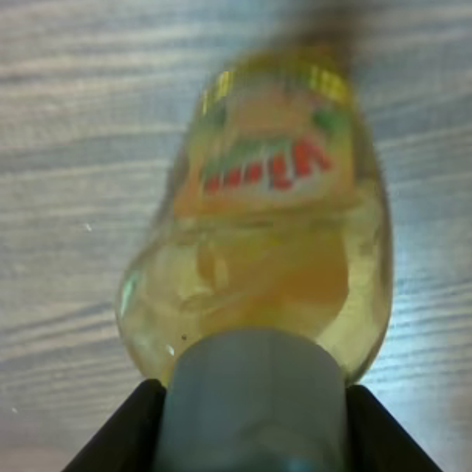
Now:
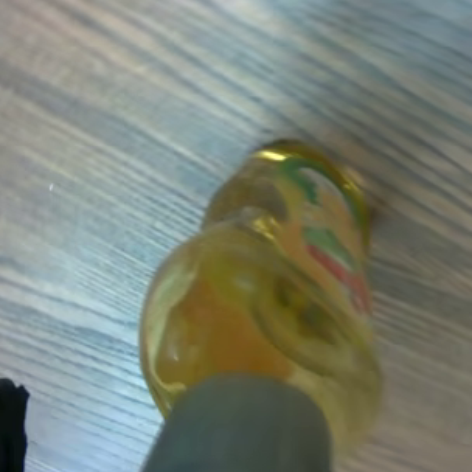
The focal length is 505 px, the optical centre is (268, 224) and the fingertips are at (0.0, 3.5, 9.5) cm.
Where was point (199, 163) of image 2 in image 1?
[179, 130]
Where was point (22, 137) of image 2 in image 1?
[41, 202]
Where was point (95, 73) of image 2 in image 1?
[51, 115]
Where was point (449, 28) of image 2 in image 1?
out of view
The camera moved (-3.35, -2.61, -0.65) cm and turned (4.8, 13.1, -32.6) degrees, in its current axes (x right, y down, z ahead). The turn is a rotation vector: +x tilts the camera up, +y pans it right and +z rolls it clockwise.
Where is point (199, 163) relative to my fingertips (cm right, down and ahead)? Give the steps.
In image 1: (179, 130)
Lens distortion: small
Without the rotation = (179, 130) rotated by (-4.8, -13.1, 32.6) degrees = (119, 100)
Shift in x = 119 - 199 = -80 px
Pixels from centre = 119 - 268 = -149 px
Depth = (focal length * move right - pixels from centre * move ahead) / shift = (505 * (-3.35) - (-149) * (-0.65)) / (-80) = (-1691.75 - 96.85) / (-80) = -1788.6 / (-80) = 22.4 cm
Right of the camera = (x - centre x) * depth / focal length = (199 - 268) * 22.4 / 505 = -3.1 cm
Down from the camera = (y - centre y) * depth / focal length = (163 - 224) * 22.4 / 505 = -2.7 cm
Offset = (right, down, depth) - fingertips = (-3.1, -2.7, 22.4) - (0.0, 3.5, 9.5) = (-3.1, -6.2, 12.9) cm
Between the fingers? no
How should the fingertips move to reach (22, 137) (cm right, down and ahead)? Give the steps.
In image 1: (41, 202)
Lens distortion: small
Without the rotation = (41, 202) rotated by (-4.8, -13.1, 32.6) degrees = (-62, 74)
Shift in x = -62 - 22 = -84 px
Pixels from centre = -62 - 268 = -330 px
Depth = (focal length * move right - pixels from centre * move ahead) / shift = (505 * (-3.35) - (-330) * (-0.65)) / (-84) = (-1691.75 - 214.5) / (-84) = -1906.25 / (-84) = 22.7 cm
Right of the camera = (x - centre x) * depth / focal length = (22 - 268) * 22.7 / 505 = -11.1 cm
Down from the camera = (y - centre y) * depth / focal length = (137 - 224) * 22.7 / 505 = -3.9 cm
Offset = (right, down, depth) - fingertips = (-11.1, -3.9, 22.7) - (0.0, 3.5, 9.5) = (-11.1, -7.4, 13.2) cm
Between the fingers? no
